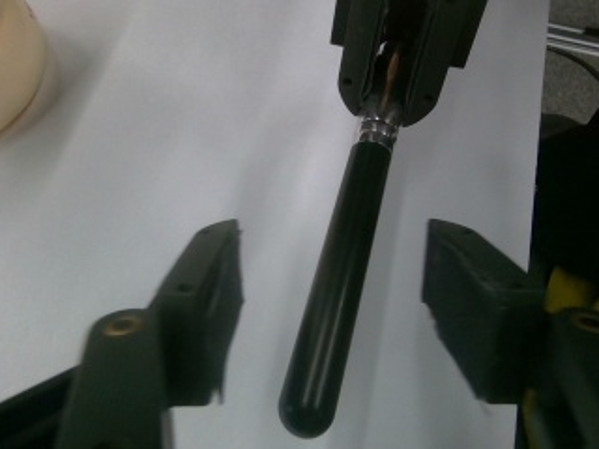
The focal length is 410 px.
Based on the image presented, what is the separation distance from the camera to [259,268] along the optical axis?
170mm

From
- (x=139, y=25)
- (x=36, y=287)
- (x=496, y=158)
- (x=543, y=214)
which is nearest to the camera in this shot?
(x=36, y=287)

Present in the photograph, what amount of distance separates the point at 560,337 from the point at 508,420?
11.1 centimetres

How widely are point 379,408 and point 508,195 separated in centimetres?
11.2

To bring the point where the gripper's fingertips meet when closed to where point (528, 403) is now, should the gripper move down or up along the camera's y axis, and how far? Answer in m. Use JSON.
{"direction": "down", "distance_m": 0.024}

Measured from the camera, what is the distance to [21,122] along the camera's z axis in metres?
0.190

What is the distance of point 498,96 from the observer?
0.208 m

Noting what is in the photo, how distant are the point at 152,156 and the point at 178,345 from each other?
5.33 inches

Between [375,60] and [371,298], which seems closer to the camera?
[375,60]

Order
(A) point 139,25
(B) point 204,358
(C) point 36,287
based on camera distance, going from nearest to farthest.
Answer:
(B) point 204,358 < (C) point 36,287 < (A) point 139,25

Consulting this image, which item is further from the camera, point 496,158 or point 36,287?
point 496,158

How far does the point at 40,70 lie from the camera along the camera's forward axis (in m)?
0.191

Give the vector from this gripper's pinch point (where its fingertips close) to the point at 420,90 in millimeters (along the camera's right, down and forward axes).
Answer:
(28, -47, 7)

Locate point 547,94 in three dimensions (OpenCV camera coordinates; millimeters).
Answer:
(555, -291, 911)

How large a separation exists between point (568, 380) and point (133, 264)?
0.502 ft

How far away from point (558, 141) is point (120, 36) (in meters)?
0.295

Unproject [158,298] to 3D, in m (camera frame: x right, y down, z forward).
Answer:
(-0.025, 0.013, 0.072)

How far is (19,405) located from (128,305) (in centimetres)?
10.5

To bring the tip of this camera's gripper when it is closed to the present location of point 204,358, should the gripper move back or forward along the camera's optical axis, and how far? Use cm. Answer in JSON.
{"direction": "back", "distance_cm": 4.1}

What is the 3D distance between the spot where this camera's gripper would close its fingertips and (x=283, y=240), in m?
0.063

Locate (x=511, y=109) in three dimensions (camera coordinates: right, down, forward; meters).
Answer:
(0.107, -0.058, 0.205)

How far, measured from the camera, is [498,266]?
0.079 m

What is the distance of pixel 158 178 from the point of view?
18.2 cm

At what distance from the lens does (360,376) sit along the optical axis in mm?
156

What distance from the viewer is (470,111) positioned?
0.669 feet

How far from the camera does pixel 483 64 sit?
216mm

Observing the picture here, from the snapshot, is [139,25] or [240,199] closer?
[240,199]
